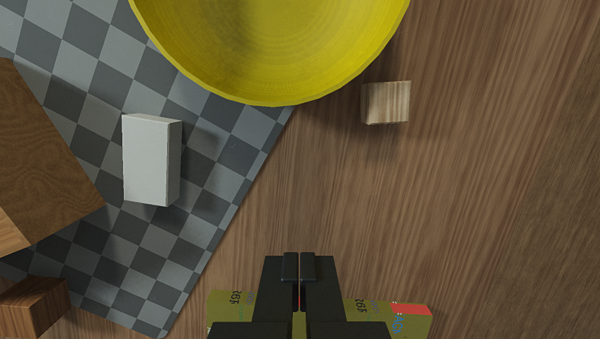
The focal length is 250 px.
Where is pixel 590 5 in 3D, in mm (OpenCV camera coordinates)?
(219, -124, 187)

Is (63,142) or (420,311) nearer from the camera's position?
(63,142)

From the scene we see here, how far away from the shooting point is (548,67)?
0.199 meters

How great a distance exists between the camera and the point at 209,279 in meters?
0.256

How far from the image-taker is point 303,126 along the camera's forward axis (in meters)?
0.212

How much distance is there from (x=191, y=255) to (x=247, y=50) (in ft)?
0.645

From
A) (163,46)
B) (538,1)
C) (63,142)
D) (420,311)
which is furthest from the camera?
(420,311)

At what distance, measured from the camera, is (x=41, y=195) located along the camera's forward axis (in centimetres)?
18.1

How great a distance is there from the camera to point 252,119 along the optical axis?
0.683 ft

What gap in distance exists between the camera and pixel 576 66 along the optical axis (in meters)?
0.198

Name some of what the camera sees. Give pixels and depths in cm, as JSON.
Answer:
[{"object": "block", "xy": [151, 159], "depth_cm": 19.4}]

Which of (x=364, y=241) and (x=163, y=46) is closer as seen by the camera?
(x=163, y=46)

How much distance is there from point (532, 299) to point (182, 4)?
1.663 metres

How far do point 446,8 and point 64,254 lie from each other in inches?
15.97

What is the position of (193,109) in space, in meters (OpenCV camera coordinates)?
(-0.089, -0.050, 0.206)

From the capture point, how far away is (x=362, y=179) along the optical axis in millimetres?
225

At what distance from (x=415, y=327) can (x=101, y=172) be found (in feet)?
1.107

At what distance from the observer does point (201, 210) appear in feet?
0.759
